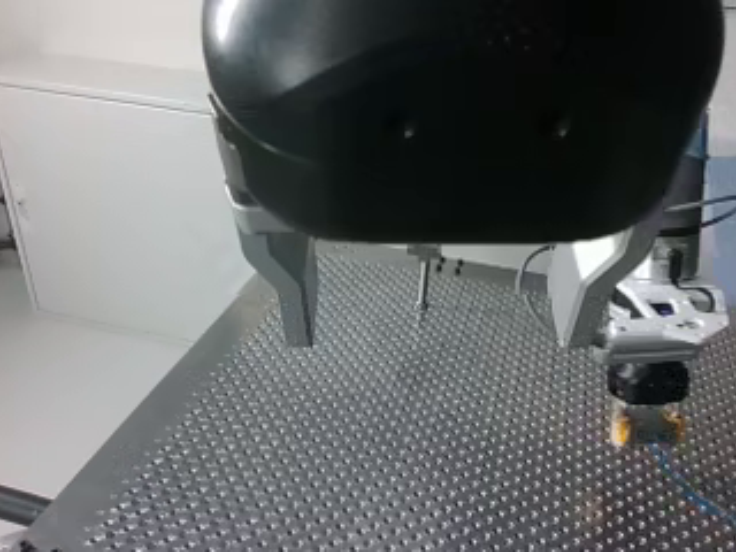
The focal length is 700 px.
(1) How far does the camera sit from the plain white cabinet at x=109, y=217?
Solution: About 6.3 ft.
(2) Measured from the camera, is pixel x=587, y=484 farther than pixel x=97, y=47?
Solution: Nope.
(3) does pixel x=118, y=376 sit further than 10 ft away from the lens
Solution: Nope.
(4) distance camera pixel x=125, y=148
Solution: About 5.8 ft.
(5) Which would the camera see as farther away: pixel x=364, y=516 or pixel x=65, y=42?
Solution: Pixel x=65, y=42.
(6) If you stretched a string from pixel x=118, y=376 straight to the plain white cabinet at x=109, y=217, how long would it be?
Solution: About 1.4 ft.
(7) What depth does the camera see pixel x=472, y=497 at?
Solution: About 2.2 ft.
